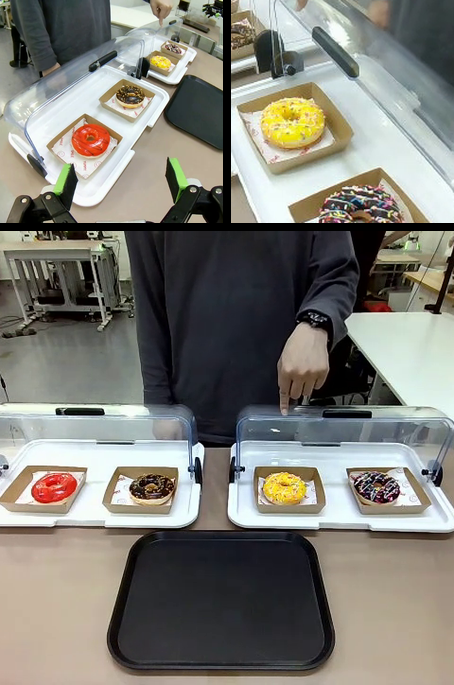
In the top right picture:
**Question:** How far into the scene is the point at [424, 27], counting from the camera, in meters? No need to be exact. Format: JSON
**Answer:** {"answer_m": 0.69}

**Question:** the yellow donut at [291, 123] vs the point at [365, 104], which is further away
Format: JSON
**Answer:** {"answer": "point at [365, 104]"}

**Question:** Guess how far the point at [374, 119] is from the lens. Use meters. No need to be exact. Format: JSON
**Answer:** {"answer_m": 0.63}

**Question:** Camera-wise, the point at [242, 60] or the point at [342, 29], which is closer? Format: JSON
**Answer:** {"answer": "point at [342, 29]"}

**Question:** Roughly how far is the yellow donut at [291, 123] from the point at [242, 60] in the actual scene, in meters? No need to be exact. Format: JSON
**Answer:** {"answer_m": 0.25}

**Question:** What's the depth of the point at [364, 138] in this frame, in meters? No need to be exact. Format: JSON
**Answer:** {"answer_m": 0.60}

**Question:** What's the depth to the point at [416, 187], in meters? No need to be exact. Format: JSON
**Answer:** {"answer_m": 0.53}

**Question:** how far is the point at [364, 138] from the point at [365, 104] in real life
Use meters. No need to be exact. Format: JSON
**Answer:** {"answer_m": 0.08}

